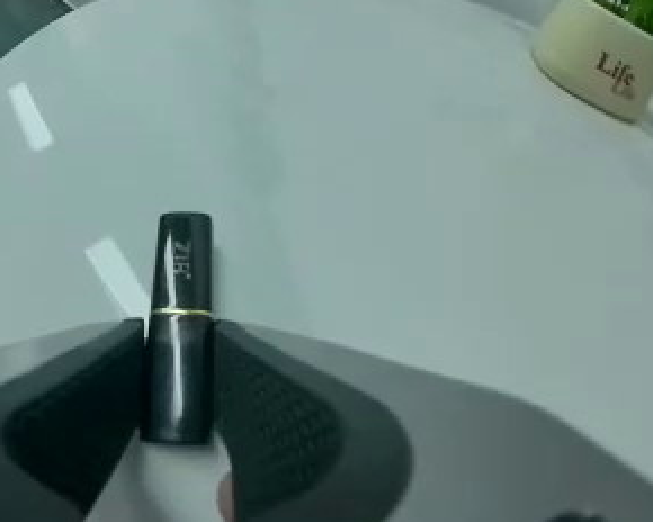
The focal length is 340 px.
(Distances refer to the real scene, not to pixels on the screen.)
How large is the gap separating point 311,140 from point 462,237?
0.281ft

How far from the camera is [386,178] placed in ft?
0.565

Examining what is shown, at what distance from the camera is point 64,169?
0.409ft

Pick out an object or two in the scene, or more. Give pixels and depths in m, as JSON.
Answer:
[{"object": "lipstick", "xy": [183, 282], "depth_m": 0.117}]

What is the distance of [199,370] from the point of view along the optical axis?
115mm

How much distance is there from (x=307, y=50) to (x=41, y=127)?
192 millimetres

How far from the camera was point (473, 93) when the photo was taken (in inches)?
9.36

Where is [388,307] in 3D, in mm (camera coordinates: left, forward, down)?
(-23, 139, 17)

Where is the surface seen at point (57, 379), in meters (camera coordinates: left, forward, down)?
(0.054, 0.060, 0.030)

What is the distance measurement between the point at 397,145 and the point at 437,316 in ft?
0.305

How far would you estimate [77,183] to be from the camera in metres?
0.124

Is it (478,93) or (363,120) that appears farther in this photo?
(478,93)

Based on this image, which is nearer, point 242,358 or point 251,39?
point 242,358

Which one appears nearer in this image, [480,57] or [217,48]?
[217,48]

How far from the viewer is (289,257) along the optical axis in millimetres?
137

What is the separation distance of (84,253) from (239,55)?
0.572ft

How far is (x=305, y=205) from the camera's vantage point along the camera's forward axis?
0.151 metres

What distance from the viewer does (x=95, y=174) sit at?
12.9 cm
